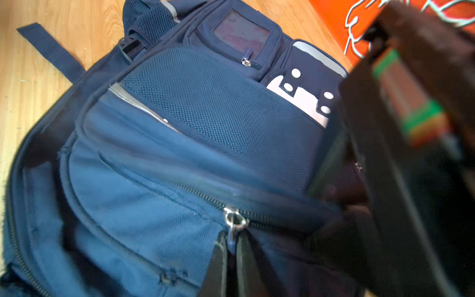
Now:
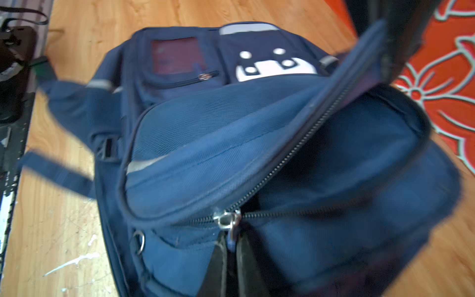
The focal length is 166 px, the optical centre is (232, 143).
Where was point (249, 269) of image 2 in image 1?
on the gripper
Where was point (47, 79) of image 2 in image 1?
out of view
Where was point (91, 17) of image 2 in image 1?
out of view
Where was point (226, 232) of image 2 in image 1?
on the gripper
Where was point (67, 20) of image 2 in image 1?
out of view
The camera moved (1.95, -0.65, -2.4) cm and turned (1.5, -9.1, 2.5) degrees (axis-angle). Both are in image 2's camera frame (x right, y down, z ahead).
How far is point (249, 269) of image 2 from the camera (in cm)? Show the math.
Same point in image 1: it moves with the camera, so can't triangulate
Depth by eye ≈ 6.5 cm
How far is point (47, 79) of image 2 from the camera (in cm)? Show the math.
Same point in image 1: out of view, so can't triangulate
Depth by eye ≈ 27.6 cm
